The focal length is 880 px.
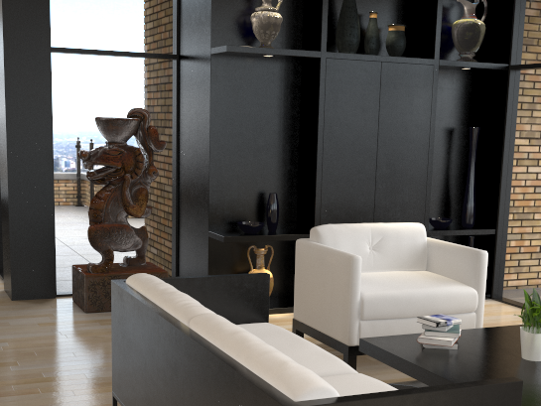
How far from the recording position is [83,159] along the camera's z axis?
692cm

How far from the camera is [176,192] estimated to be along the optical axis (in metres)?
7.77

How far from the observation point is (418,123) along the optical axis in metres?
7.34

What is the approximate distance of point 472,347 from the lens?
4.64m

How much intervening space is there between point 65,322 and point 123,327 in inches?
106

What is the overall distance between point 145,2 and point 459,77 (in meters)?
2.78

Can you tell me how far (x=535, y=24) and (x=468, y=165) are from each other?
52.5 inches

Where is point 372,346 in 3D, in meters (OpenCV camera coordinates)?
(0.55, 0.77, 4.66)

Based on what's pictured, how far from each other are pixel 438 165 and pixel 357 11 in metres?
1.53

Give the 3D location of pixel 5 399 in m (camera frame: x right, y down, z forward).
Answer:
(-1.43, 1.06, 4.67)

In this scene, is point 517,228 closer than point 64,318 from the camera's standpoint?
No

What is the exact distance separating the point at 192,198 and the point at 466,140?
2.53 m

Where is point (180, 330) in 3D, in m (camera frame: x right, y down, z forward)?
(-0.33, 0.47, 3.21)

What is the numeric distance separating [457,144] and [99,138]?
3.14 m

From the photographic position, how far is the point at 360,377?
3.46m

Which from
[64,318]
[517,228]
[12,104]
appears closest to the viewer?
[64,318]

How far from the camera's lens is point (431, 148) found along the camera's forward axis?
7.41 metres

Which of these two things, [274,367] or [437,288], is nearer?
[274,367]

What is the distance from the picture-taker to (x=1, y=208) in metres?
7.60

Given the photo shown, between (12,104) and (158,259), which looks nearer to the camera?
(12,104)

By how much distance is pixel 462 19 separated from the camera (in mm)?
7595

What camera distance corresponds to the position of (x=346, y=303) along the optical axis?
17.2 ft

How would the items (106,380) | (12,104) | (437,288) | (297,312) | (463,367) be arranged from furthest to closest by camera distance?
1. (12,104)
2. (297,312)
3. (437,288)
4. (106,380)
5. (463,367)
